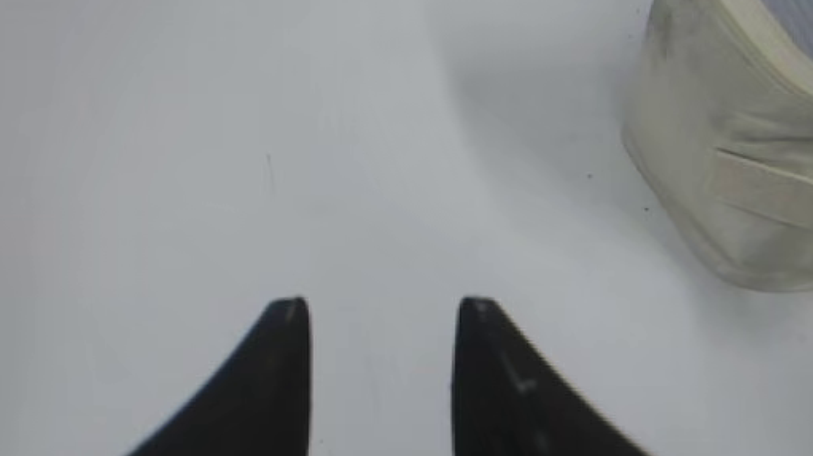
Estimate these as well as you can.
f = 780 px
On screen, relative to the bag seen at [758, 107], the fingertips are lower.
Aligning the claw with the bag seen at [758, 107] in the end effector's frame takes 16.2 cm to the right and 2.8 cm down.
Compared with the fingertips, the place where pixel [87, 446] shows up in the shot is lower.
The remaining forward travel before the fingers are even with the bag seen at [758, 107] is 21.5 cm.
